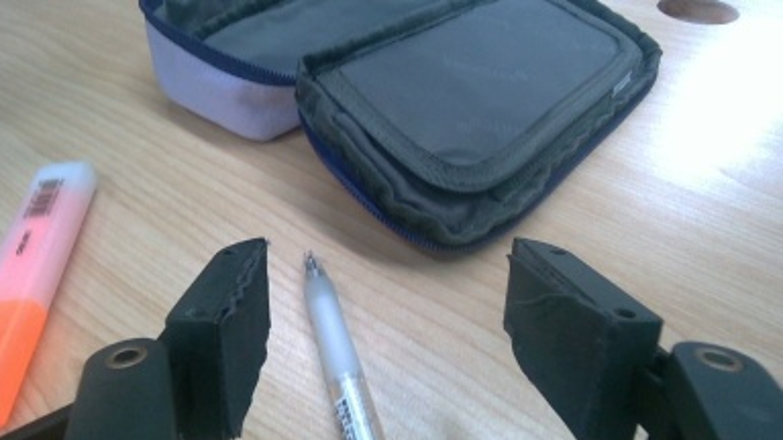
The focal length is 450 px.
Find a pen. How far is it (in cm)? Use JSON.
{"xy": [357, 416], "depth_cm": 12.7}
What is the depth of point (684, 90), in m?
0.25
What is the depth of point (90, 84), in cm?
27.5
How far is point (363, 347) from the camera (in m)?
0.15
